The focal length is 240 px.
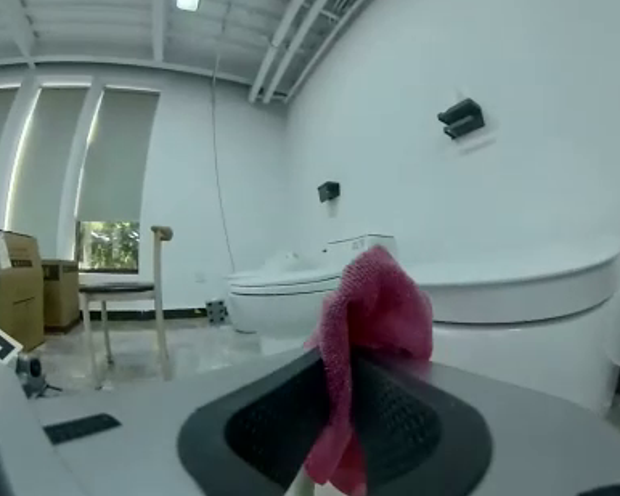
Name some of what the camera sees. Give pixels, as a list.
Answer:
- cloth [371,308]

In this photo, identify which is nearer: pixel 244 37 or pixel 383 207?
pixel 383 207

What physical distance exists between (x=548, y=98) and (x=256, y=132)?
2.767m

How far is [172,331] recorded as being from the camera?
1780 mm

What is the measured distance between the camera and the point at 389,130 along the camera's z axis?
1261 mm

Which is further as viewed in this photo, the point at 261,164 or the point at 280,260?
the point at 261,164

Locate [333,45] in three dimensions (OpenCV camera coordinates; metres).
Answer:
(0.160, -1.829, 1.797)

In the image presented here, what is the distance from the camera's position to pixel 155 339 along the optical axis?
1.549 meters

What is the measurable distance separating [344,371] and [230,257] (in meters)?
2.544

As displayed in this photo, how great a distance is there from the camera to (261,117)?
2742mm

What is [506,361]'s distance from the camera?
16.3 cm

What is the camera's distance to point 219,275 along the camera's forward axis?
2.440m

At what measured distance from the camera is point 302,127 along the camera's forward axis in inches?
92.78

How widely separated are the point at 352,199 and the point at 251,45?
2.206m

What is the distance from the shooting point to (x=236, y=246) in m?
2.529

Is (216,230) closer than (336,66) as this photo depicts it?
No

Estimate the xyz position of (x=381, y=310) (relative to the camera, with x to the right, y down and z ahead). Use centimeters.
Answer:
(3.1, 2.8, 10.2)

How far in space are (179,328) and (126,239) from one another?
3.607ft
